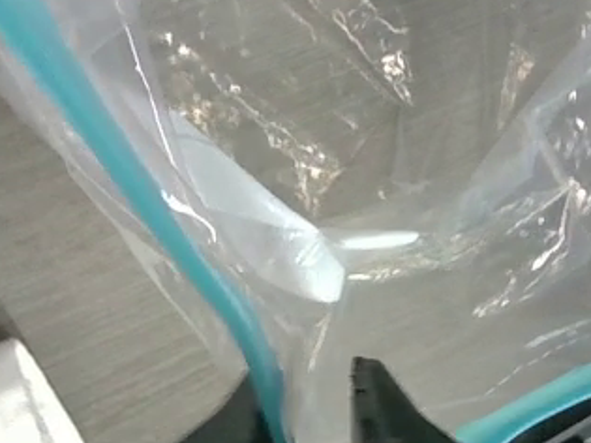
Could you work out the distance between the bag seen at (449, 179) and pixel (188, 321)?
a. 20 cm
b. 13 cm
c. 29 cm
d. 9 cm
b
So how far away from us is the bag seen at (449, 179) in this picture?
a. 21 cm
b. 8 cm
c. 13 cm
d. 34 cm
d
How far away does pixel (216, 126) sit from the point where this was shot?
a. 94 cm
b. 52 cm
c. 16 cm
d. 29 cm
d
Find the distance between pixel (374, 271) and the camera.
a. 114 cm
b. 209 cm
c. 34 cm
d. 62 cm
c
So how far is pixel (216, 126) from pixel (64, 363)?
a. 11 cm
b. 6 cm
a
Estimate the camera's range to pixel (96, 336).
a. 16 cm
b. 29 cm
b
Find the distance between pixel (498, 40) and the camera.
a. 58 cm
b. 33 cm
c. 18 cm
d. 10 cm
b
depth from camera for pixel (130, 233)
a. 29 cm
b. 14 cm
a
